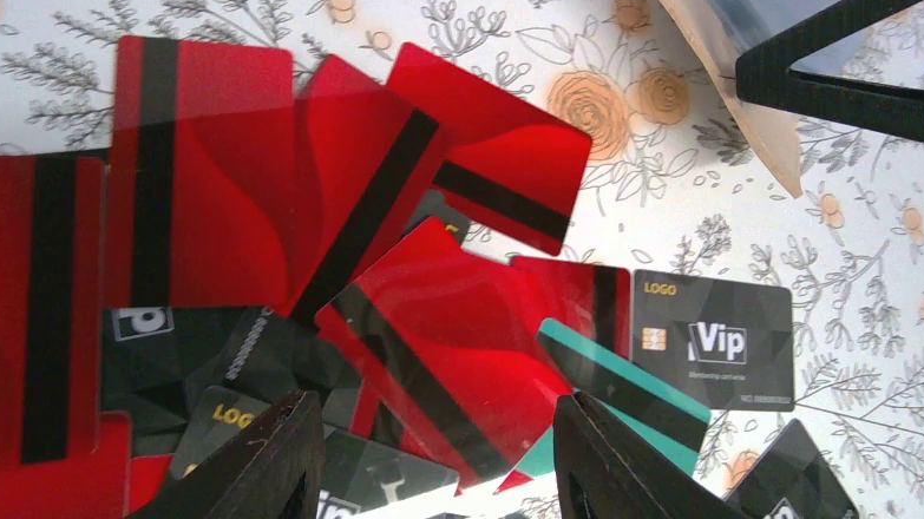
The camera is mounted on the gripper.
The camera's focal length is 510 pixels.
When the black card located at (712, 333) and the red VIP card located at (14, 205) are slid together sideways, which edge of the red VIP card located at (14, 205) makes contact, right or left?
right

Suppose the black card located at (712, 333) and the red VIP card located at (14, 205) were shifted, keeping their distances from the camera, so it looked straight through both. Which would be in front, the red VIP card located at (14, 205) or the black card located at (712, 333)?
the red VIP card

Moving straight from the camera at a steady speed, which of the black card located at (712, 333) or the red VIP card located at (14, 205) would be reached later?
the black card

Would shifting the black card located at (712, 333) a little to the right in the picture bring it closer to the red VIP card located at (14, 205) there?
no

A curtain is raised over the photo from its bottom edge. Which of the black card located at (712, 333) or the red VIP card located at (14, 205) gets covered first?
the black card

